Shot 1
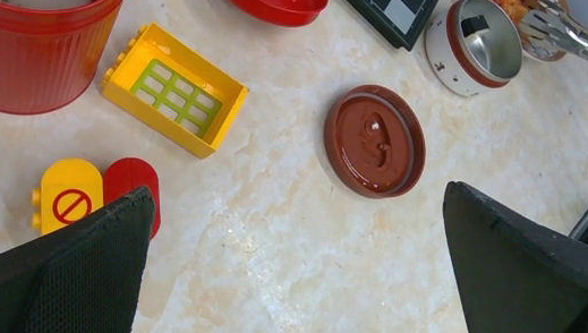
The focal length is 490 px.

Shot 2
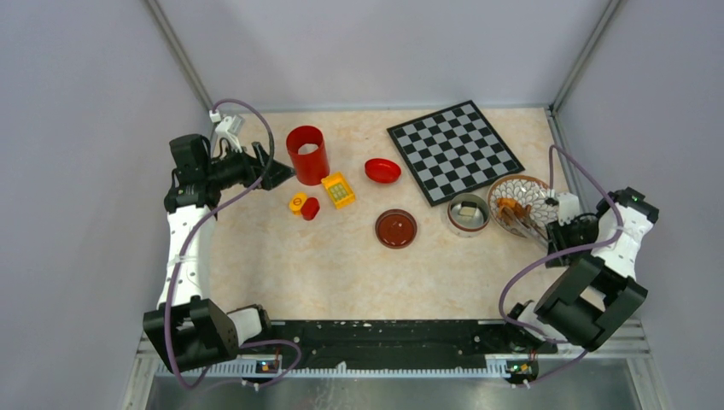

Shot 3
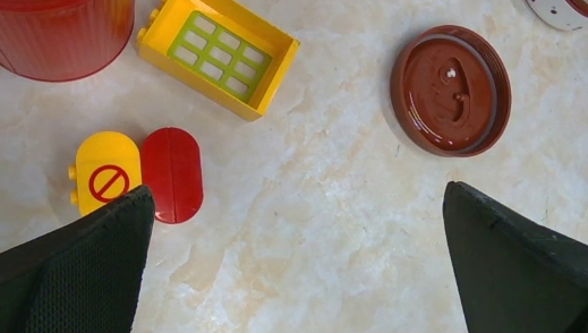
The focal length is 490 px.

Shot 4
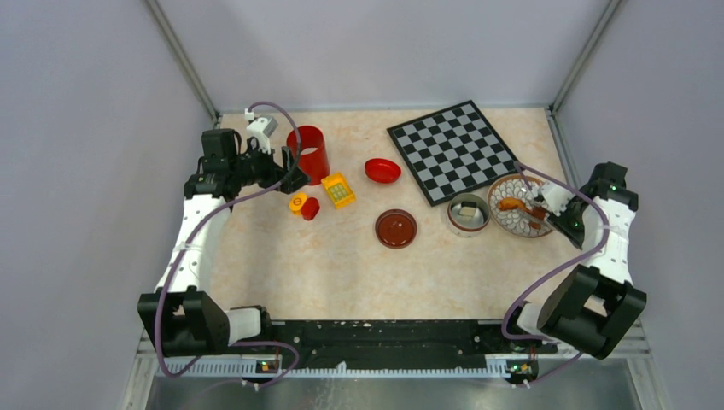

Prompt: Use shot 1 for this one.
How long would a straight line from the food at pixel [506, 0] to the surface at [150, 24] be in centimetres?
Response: About 49.6 centimeters

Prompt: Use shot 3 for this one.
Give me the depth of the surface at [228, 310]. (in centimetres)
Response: About 35.9 centimeters

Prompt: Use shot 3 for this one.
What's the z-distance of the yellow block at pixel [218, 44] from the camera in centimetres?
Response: About 37.0 centimeters

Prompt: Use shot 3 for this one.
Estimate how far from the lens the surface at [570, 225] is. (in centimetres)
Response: About 47.4 centimeters

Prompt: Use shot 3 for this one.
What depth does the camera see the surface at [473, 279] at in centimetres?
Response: About 12.6 centimeters

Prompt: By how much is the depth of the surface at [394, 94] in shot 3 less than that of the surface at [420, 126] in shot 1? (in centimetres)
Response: 10.8 centimeters

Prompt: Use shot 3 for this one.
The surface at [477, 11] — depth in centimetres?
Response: About 45.8 centimeters

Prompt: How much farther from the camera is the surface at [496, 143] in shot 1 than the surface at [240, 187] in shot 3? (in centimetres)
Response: 24.3 centimeters

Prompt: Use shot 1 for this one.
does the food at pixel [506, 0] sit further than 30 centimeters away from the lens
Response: Yes

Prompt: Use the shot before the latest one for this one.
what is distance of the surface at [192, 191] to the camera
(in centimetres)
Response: About 32.4 centimeters

